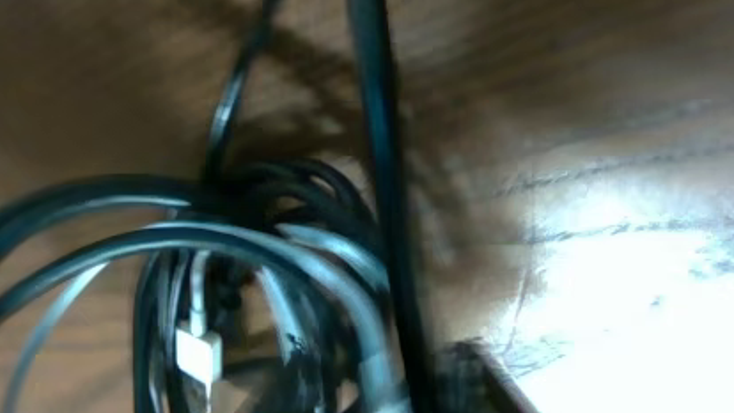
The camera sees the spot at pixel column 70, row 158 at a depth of 0.19 meters.
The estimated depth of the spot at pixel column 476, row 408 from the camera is 0.07 meters.
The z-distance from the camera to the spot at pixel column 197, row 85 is 0.16 meters.
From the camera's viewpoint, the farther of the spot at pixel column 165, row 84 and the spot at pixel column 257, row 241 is the spot at pixel column 165, row 84.
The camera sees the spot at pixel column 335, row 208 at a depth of 0.14 meters.
